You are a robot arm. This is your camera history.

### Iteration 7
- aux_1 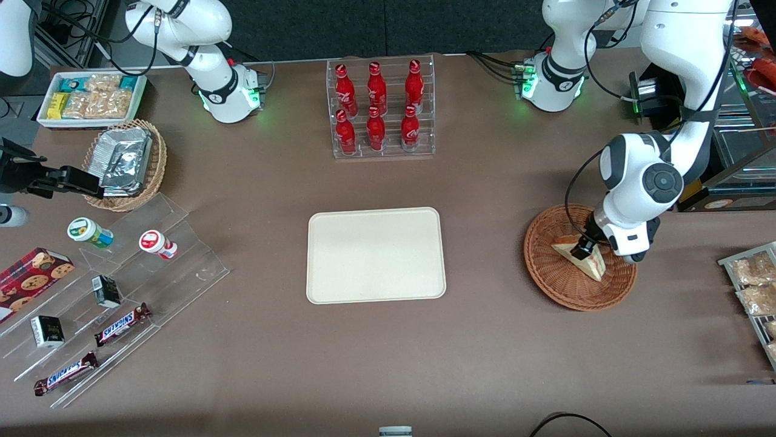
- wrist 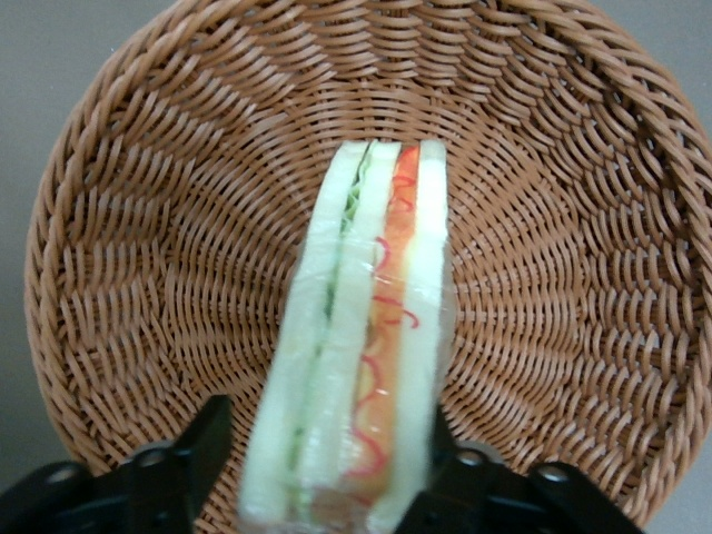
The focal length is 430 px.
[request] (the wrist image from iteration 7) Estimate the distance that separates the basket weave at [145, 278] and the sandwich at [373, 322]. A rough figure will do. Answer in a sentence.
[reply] My estimate is 143 millimeters.
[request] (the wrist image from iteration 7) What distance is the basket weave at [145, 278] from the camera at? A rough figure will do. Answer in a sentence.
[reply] Its depth is about 219 millimeters.

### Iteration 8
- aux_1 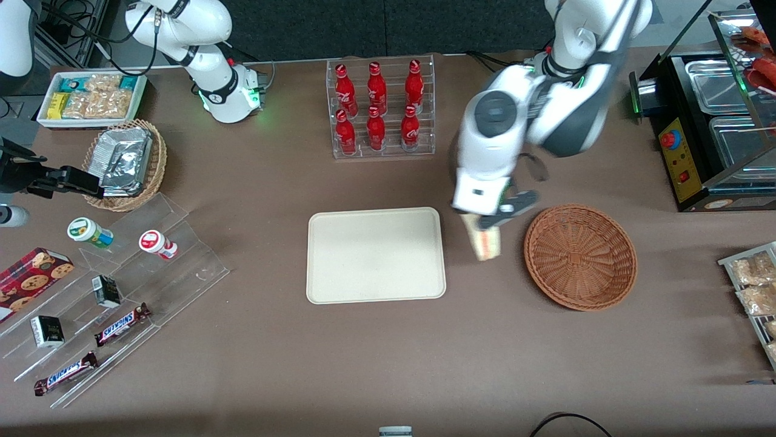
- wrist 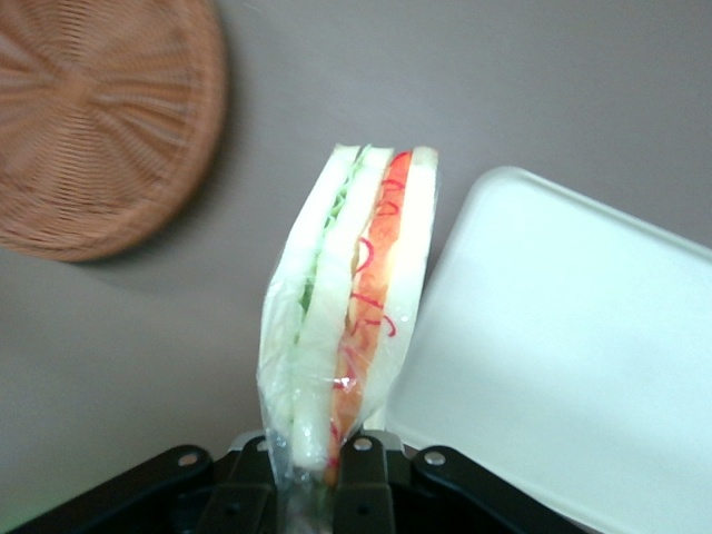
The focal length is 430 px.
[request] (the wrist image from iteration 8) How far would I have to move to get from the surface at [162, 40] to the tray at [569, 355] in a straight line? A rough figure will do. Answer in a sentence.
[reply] That's roughly 445 millimeters.
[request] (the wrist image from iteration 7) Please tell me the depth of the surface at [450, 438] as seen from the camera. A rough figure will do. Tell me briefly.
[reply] About 123 millimeters from the camera.
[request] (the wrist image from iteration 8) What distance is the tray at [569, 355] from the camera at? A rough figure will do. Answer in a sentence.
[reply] It's 380 millimeters away.
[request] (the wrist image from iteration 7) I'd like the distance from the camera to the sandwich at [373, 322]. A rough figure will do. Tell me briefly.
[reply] Depth: 134 millimeters.
